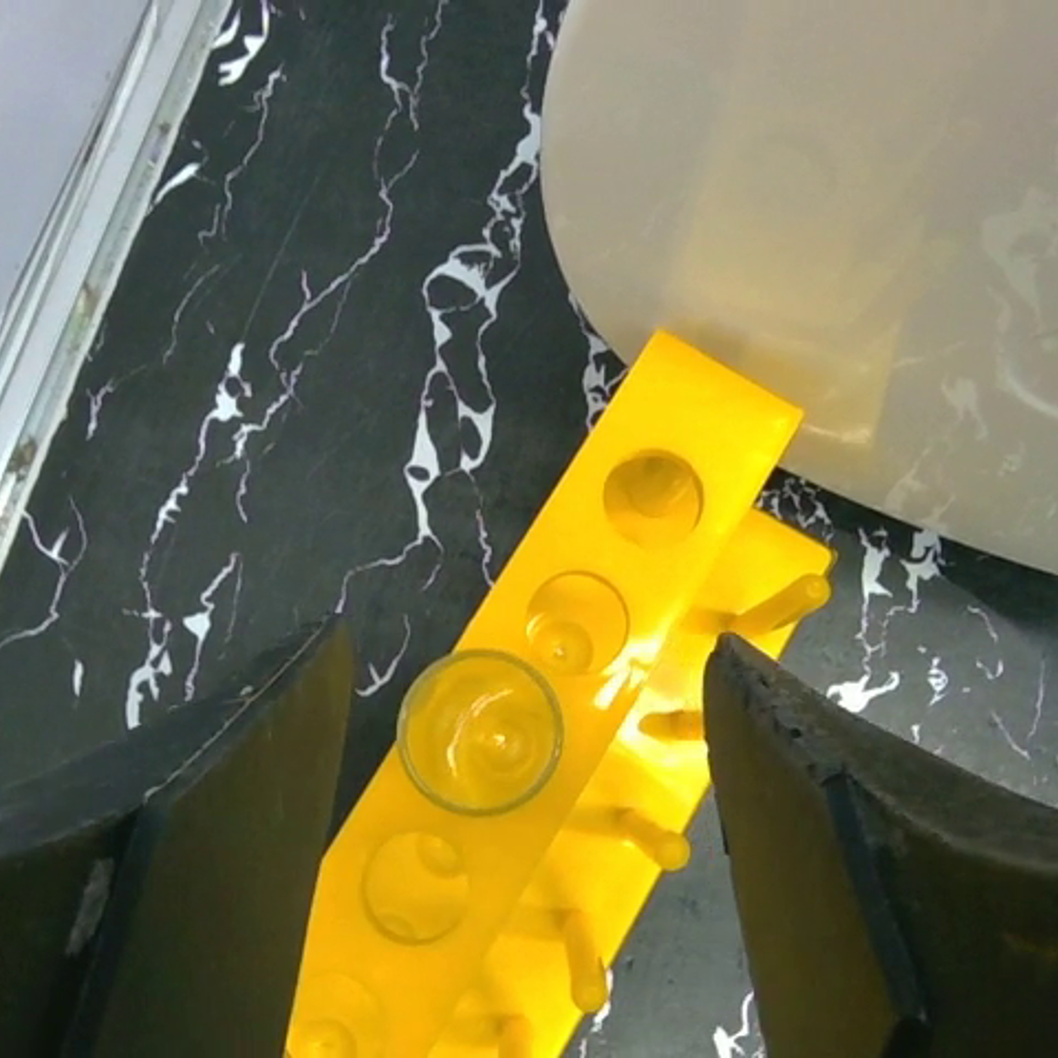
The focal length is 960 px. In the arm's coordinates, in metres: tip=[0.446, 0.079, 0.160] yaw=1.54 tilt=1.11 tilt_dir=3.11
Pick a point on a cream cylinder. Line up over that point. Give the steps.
Cream cylinder: at (1028, 287)
Going straight down, the gripper lands at: (520, 679)
Gap right in the image ≈ 0.083 m
Gap up in the image ≈ 0.059 m
Image right, in the arm's axes = (cos(yaw), sin(yaw)) = (cos(1.54), sin(1.54)) = (0.031, 1.000)
Image up, in the arm's axes = (-sin(yaw), cos(yaw)) = (-1.000, 0.031)
Move = gap right × image right + gap up × image up = 0.083 × (0.031, 1.000) + 0.059 × (-1.000, 0.031) = (-0.056, 0.085) m
Goal = tip + move = (0.446, 0.079) + (-0.056, 0.085) = (0.390, 0.164) m
Length of the move = √((-0.056)² + 0.085²) = 0.102 m
Already lined up (within 0.02 m)? 0.102 ≥ 0.02, so no
